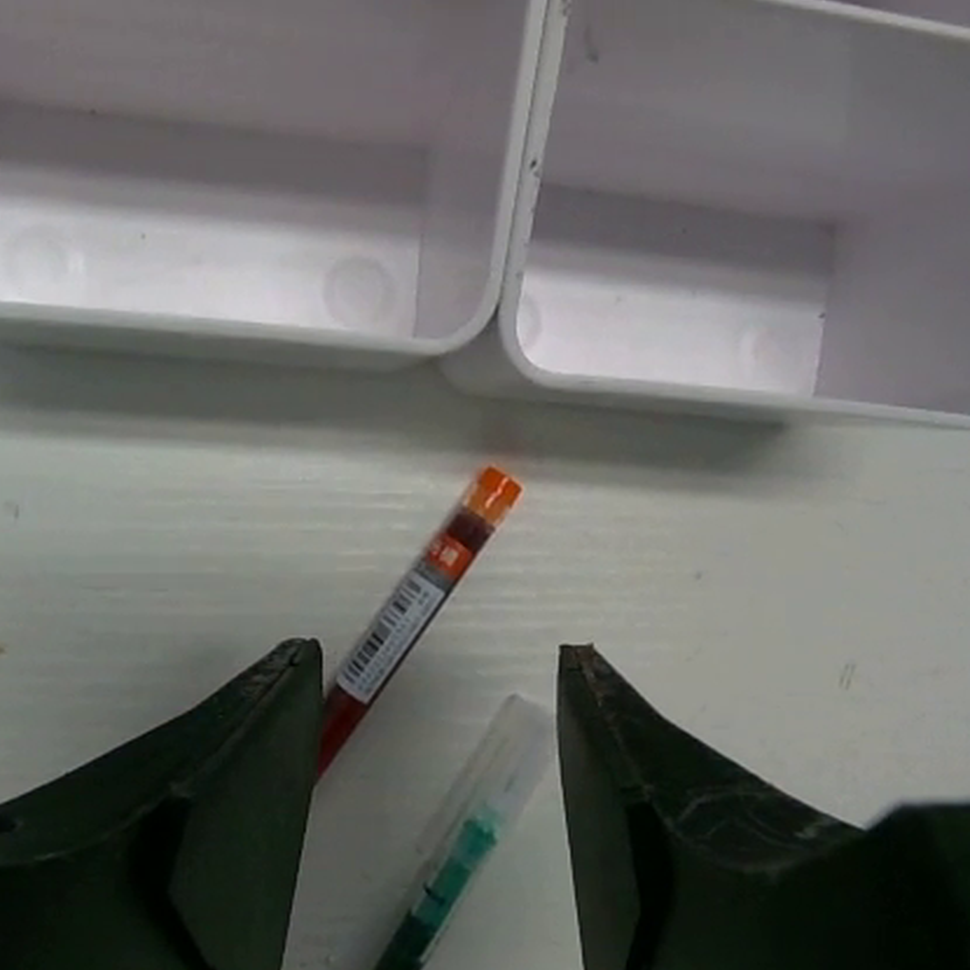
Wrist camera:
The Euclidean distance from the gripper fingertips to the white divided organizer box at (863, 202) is 13 cm.
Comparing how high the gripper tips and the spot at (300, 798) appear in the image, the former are higher.
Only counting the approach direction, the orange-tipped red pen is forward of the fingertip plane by 4 cm.
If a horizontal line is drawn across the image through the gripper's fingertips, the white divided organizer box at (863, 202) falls above it.
